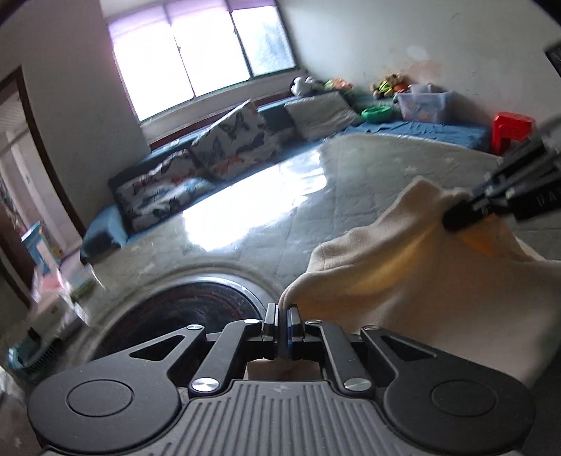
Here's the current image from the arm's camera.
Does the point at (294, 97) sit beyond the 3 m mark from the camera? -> No
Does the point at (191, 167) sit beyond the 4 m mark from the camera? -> No
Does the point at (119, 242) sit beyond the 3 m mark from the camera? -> No
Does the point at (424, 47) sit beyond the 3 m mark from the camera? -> No
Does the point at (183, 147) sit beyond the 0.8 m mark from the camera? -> Yes
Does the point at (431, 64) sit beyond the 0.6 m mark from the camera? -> Yes
